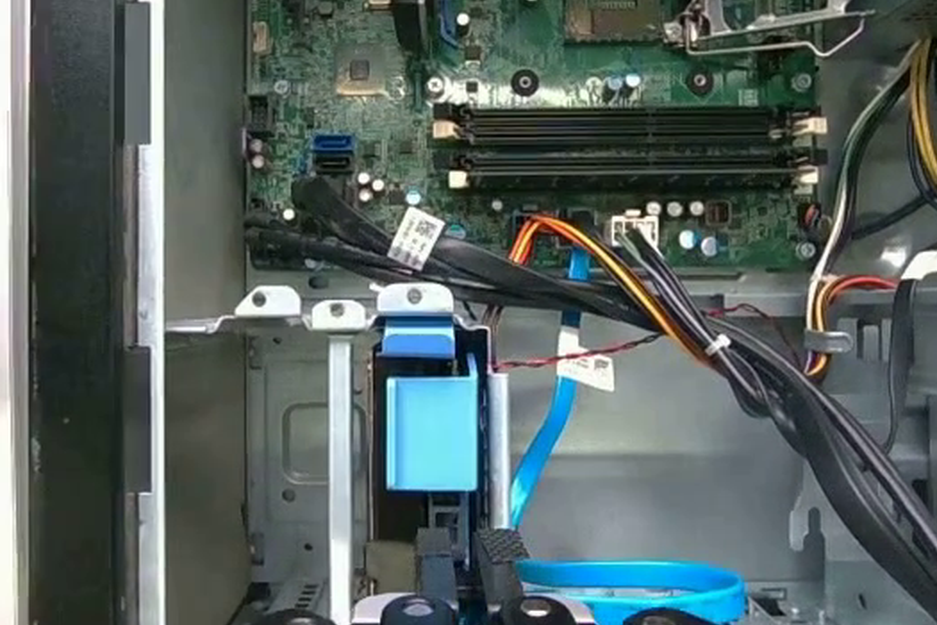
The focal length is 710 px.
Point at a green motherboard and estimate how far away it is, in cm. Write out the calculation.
Pixel: (568, 31)
Edges: (252, 51), (814, 64)
Size in the image = √((814 - 252)² + (64 - 51)²) = 562 px
Physical size ≈ 24.3 cm
Distance from the camera = focal length × physical size / size in the image = 710 × 24.3 / 562 = 30.7 cm
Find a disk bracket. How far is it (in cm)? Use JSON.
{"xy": [432, 427], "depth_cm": 16.4}
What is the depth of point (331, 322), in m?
0.164
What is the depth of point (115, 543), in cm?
15.0
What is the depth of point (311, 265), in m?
0.308
